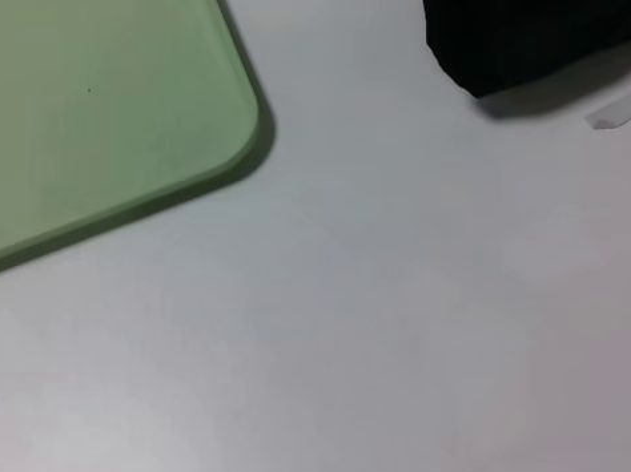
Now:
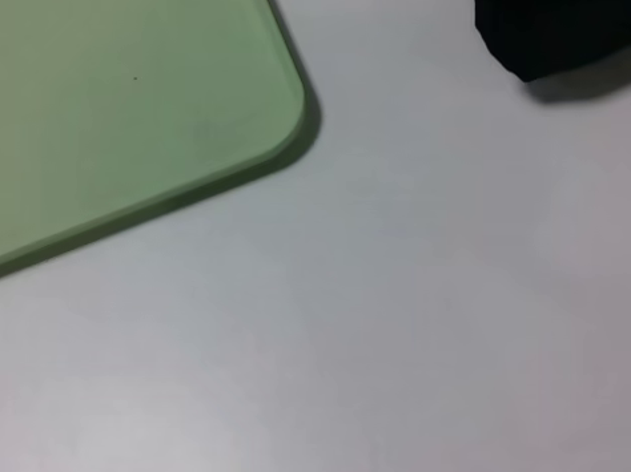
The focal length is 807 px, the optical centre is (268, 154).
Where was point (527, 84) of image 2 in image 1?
[478, 100]
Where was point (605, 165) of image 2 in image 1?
[552, 179]
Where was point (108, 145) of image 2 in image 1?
[62, 156]
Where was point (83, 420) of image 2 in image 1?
[33, 435]
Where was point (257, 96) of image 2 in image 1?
[214, 108]
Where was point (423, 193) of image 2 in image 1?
[378, 205]
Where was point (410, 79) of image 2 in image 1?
[365, 92]
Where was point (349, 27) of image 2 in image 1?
[305, 40]
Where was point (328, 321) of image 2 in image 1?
[282, 332]
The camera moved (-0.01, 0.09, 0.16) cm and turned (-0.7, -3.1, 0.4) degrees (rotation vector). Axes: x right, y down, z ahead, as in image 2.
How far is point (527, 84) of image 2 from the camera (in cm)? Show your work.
In image 1: (478, 100)
Lens distortion: small
With the camera's turn undone = (478, 100) rotated by (0.7, 3.1, -0.4) degrees = (525, 88)
Shift in y = 88 − 84 = 4 px, too small to triangulate
Estimated depth ≈ 39.0 cm
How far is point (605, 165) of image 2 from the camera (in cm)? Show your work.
In image 1: (552, 179)
Lens distortion: small
With the camera's turn undone = (552, 179) rotated by (0.7, 3.1, -0.4) degrees = (602, 167)
Shift in x = 602 − 605 = -3 px, too small to triangulate
Estimated depth ≈ 36.2 cm
